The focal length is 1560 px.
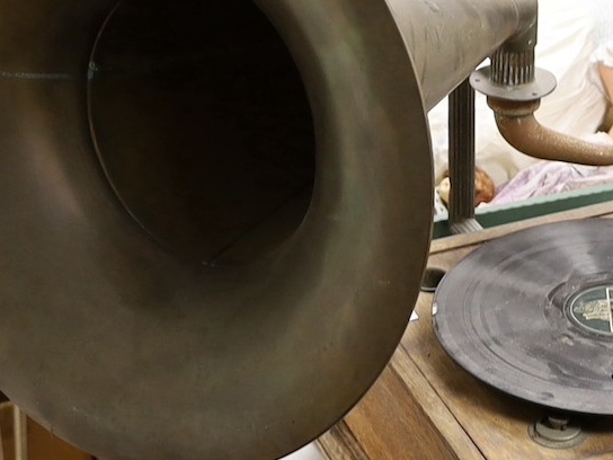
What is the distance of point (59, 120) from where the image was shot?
1.35 meters

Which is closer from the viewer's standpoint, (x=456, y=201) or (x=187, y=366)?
(x=187, y=366)

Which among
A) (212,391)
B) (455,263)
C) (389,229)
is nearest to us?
(389,229)

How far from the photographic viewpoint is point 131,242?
4.51ft

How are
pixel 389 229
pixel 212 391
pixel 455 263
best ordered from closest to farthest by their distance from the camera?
pixel 389 229 < pixel 212 391 < pixel 455 263

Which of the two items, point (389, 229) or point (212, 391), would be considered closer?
point (389, 229)

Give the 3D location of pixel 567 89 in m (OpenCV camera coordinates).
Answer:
(0.35, -0.19, 2.08)

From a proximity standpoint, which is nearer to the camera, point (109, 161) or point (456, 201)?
point (109, 161)

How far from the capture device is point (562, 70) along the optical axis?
207 cm

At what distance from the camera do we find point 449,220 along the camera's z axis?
68.0 inches

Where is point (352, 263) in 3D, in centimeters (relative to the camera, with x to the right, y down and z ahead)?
(3, 2, 111)

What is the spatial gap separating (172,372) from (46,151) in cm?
22

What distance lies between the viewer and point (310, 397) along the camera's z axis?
3.79 ft

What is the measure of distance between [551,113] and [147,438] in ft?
3.22

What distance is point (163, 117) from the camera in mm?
1401

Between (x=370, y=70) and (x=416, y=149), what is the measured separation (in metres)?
0.06

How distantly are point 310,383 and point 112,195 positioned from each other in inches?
12.8

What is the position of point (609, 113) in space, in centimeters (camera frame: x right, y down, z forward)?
(42, -16, 213)

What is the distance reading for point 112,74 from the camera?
1.37 meters

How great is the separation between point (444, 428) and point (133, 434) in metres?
0.26

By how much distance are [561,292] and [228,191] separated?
32 cm

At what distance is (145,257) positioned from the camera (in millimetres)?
1371

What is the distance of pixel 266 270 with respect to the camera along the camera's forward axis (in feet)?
4.21
